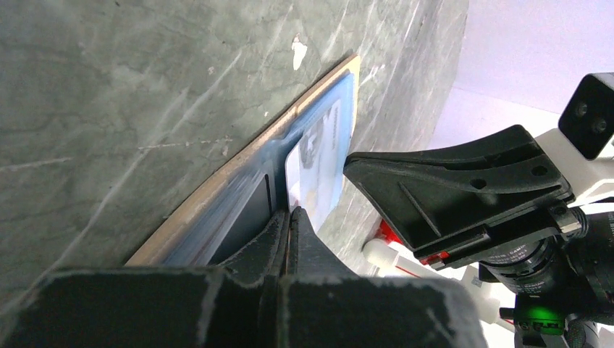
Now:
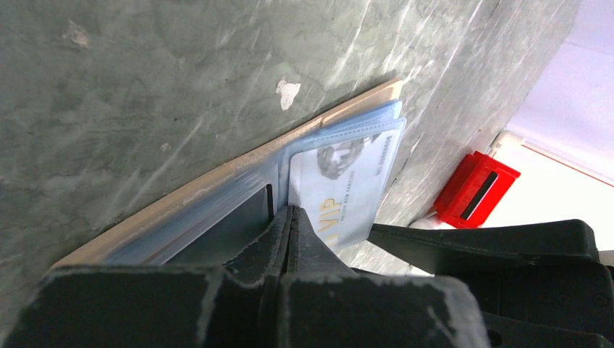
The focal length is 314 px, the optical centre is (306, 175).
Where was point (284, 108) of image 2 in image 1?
[294, 68]
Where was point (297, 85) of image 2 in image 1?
[305, 48]
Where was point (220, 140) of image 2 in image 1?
[250, 82]
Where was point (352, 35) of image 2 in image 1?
[340, 15]
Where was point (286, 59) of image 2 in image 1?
[301, 17]
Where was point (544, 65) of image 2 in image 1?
[443, 103]
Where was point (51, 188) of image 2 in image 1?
[117, 78]
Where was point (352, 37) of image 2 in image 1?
[340, 16]
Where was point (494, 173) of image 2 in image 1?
hidden
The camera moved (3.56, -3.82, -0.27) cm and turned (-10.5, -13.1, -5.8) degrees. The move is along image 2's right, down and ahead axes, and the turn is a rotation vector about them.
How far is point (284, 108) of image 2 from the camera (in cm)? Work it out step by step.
Match in image 1: (294, 68)
Lens distortion: small
Corrected for the turn = (294, 68) rotated by (10.5, 13.1, 5.8) degrees = (384, -2)
Shift in y = -2 - 108 = -110 px
Pixels from centre = -2 - 175 = -177 px
Depth = (focal length · move down - pixels from centre · move ahead) / shift = (314 · (-3.82) - (-177) · (-0.27)) / (-110) = (-1199.48 - 47.79) / (-110) = -1247.27 / (-110) = 11.3 cm
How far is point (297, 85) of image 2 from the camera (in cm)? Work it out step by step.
Match in image 1: (305, 48)
Lens distortion: small
Corrected for the turn = (305, 48) rotated by (10.5, 13.1, 5.8) degrees = (400, -26)
Shift in y = -26 - 85 = -111 px
Pixels from centre = -26 - 175 = -201 px
Depth = (focal length · move down - pixels from centre · move ahead) / shift = (314 · (-3.82) - (-201) · (-0.27)) / (-111) = (-1199.48 - 54.27) / (-111) = -1253.75 / (-111) = 11.3 cm
